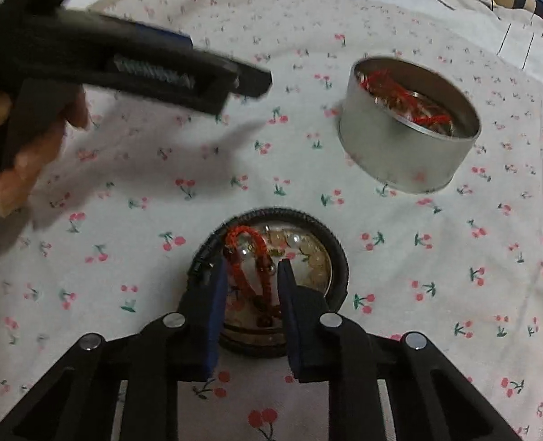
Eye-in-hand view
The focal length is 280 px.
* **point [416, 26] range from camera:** 299 millimetres
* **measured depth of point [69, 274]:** 123 millimetres
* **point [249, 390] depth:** 108 millimetres
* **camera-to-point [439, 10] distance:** 343 millimetres
